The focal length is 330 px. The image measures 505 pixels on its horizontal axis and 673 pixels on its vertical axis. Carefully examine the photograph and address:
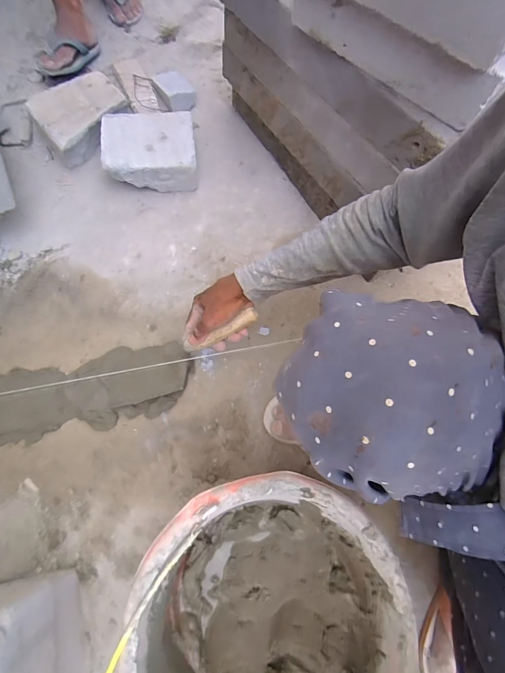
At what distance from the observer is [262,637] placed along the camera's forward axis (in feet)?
1.417

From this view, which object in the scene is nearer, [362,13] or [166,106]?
[362,13]

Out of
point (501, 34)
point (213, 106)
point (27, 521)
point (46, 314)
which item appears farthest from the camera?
point (213, 106)

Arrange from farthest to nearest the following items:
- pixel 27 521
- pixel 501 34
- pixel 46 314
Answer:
pixel 46 314 > pixel 27 521 > pixel 501 34

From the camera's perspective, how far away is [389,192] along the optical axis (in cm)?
36.3

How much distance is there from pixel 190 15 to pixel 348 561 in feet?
4.924

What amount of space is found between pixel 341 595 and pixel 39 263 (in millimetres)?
765

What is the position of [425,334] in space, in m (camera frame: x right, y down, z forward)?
(0.095, -0.002, 0.186)

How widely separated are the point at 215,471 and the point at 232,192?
602mm

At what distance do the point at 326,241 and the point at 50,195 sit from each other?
0.675 metres

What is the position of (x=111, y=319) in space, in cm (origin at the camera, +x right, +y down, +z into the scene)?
(-27.6, -3.5, 63.8)

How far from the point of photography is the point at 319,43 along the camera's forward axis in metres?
0.501

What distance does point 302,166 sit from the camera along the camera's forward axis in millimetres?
719

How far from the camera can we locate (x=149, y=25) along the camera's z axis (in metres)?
0.972

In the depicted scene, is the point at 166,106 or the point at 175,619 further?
the point at 166,106

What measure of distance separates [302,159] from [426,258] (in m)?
0.479

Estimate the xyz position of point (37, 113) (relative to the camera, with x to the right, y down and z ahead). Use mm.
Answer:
(-483, -500, 709)

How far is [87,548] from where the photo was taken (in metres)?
0.517

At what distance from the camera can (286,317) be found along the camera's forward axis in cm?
67.1

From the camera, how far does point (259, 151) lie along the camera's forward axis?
82.0cm

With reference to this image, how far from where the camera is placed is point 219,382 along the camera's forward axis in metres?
0.614

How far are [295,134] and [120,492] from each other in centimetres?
75.2
